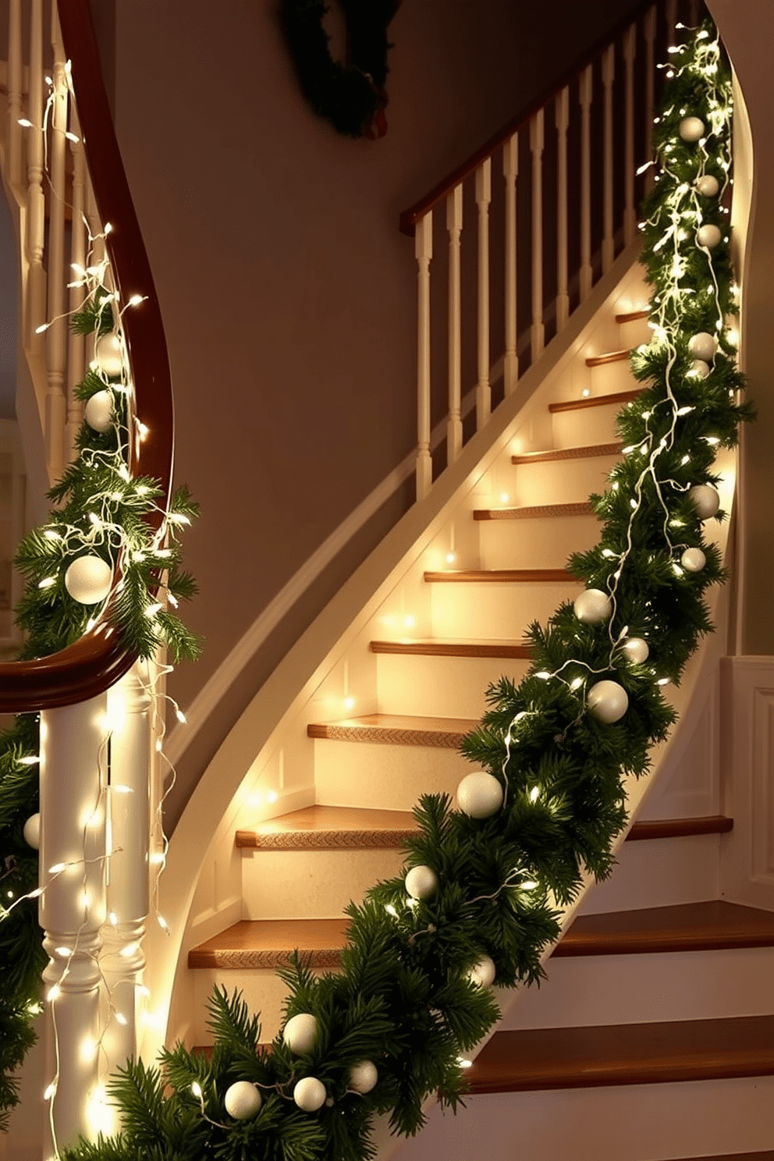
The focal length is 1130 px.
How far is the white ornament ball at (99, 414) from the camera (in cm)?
189.0
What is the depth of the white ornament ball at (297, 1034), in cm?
161.6
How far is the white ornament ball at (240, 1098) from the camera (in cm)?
153.1
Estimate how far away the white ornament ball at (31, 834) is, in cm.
172.0
